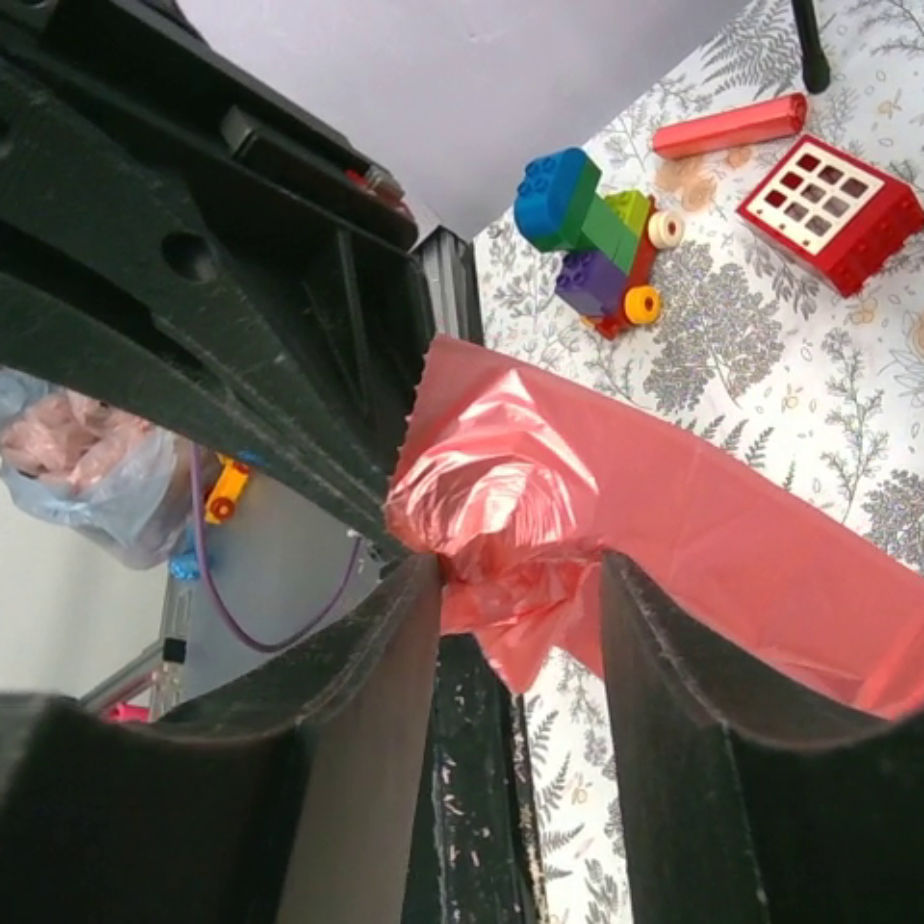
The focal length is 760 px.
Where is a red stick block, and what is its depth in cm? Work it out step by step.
Position in the image: (770, 120)
Edges: (656, 150), (807, 110)
Apparent span = √((807 − 656)² + (150 − 110)²) = 156 px
Physical span ≈ 11.8 cm
Depth = focal length × physical span / apparent span = 760 × 11.8 / 156 = 57.5 cm
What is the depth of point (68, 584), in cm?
208.9
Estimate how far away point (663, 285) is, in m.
0.573
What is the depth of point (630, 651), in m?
0.108
